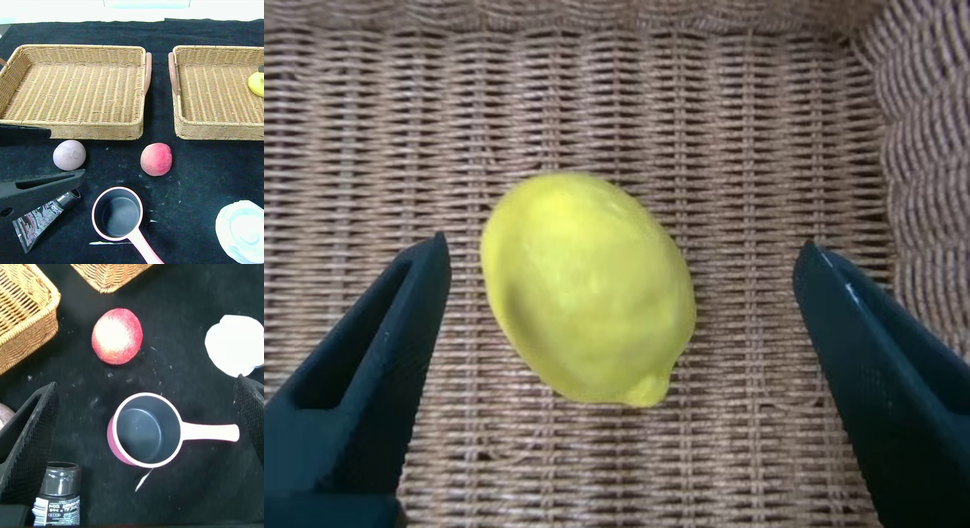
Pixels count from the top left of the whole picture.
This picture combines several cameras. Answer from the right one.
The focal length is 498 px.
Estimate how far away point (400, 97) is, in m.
0.217
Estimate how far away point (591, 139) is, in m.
0.217
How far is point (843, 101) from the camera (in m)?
0.223
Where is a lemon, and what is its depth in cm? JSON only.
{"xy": [590, 287], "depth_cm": 14.3}
